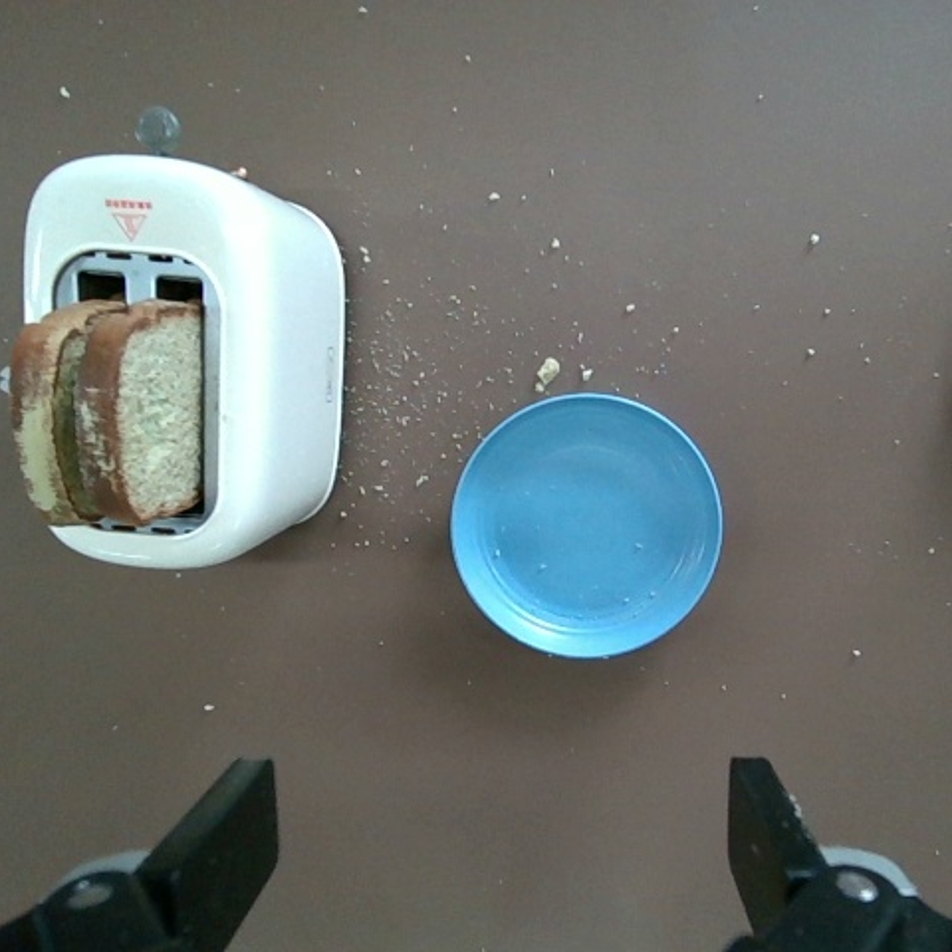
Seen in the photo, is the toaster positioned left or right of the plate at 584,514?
left
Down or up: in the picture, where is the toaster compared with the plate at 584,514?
up
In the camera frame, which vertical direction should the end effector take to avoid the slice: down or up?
down
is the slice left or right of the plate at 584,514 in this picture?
left
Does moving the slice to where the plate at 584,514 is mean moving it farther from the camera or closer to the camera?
farther
